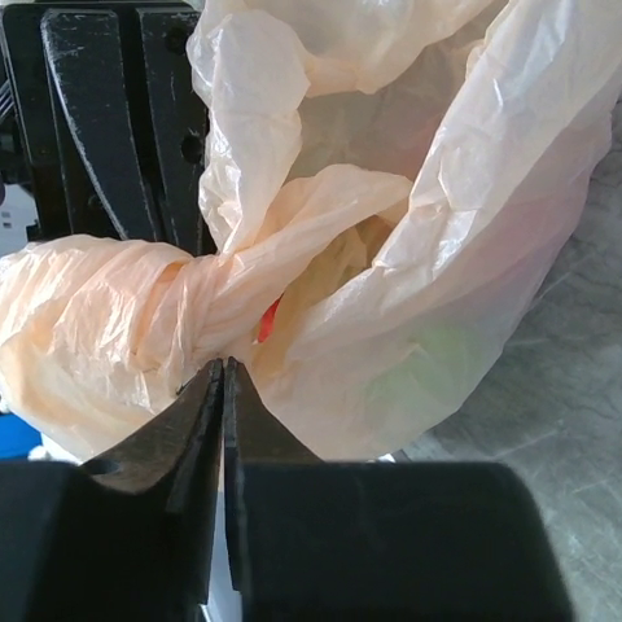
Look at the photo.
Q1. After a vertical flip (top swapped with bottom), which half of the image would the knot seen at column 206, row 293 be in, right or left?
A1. left

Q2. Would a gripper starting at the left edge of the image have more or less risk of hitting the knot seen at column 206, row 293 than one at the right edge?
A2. more

